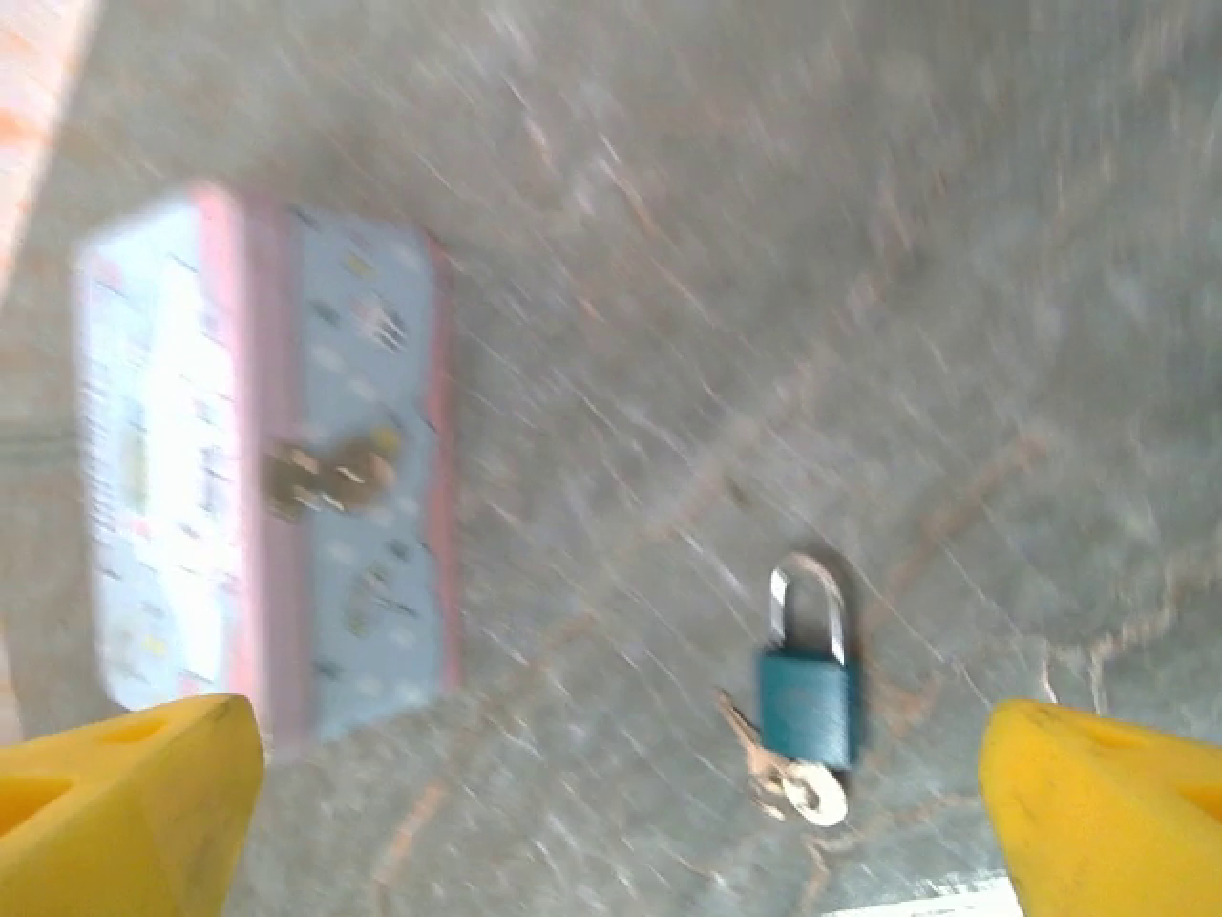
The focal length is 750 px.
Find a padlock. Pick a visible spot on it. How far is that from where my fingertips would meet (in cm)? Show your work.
Where the fingertips would meet: pixel (621, 733), depth ~ 9.3 cm
Padlock: pixel (808, 682), depth ~ 17.7 cm
Ahead = object depth - fingertip depth = 17.7 - 9.3 = 8.4 cm
Right of the fingertips ~ 4.5 cm
Down from the fingertips ~ 2.0 cm
Straight-line distance = sqrt(ahead**2 + right**2 + down**2) = sqrt(8.4**2 + 4.5**2 + 2.0**2) = 9.7 cm
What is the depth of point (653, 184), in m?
0.21
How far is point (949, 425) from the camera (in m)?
0.16
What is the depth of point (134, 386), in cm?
25.4
